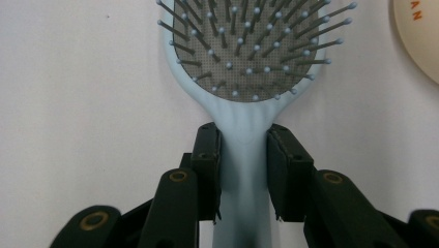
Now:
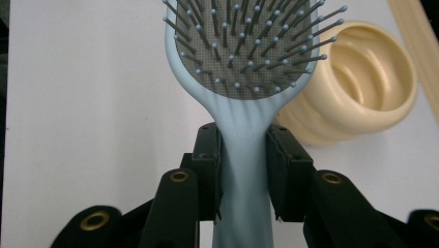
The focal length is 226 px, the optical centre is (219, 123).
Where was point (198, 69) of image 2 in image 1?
moved
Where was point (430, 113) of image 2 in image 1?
out of view
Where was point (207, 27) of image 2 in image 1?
moved
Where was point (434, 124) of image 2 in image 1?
out of view
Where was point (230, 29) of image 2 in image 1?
moved
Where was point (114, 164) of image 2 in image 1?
[43, 108]
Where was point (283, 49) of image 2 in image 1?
moved
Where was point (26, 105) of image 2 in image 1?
out of view
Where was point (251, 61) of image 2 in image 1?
moved
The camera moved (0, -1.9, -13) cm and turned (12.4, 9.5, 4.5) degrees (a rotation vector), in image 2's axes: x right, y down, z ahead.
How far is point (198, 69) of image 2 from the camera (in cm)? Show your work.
Match in image 1: it moved, so can't triangulate
Depth ≈ 7.8 cm
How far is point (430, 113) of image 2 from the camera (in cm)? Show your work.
Match in image 1: out of view, so can't triangulate
Depth ≈ 30.5 cm
